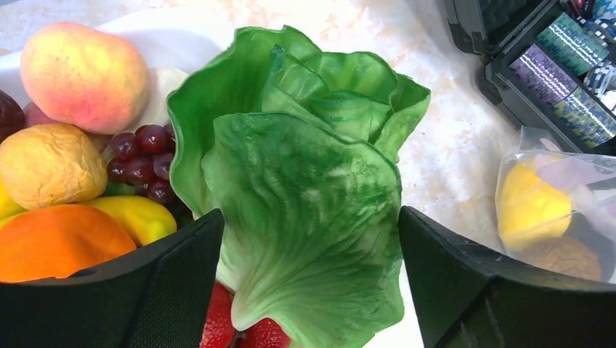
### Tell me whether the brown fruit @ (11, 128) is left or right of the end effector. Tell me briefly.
Should be left.

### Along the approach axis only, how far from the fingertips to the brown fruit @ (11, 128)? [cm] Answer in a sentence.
The brown fruit @ (11, 128) is 9 cm ahead.

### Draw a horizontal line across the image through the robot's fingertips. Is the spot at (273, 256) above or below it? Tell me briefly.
The spot at (273, 256) appears below the robot's fingertips in the image.

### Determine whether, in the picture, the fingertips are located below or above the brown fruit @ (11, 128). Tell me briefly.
In the picture, the fingertips are below the brown fruit @ (11, 128).

